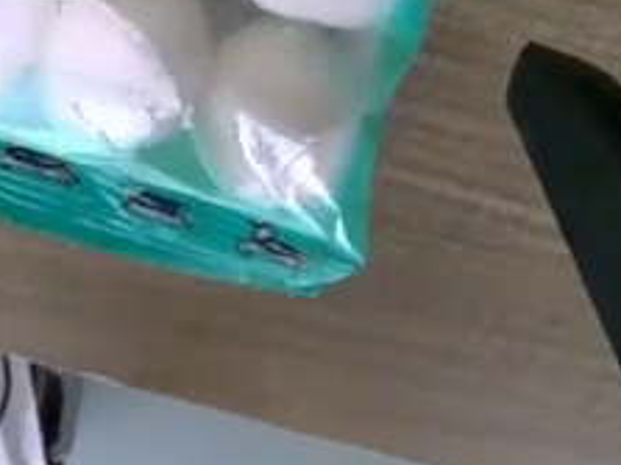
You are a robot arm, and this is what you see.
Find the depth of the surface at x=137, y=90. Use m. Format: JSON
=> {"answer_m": 0.122}
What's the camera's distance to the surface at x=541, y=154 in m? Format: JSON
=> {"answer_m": 0.126}
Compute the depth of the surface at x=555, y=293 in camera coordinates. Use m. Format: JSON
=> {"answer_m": 0.188}
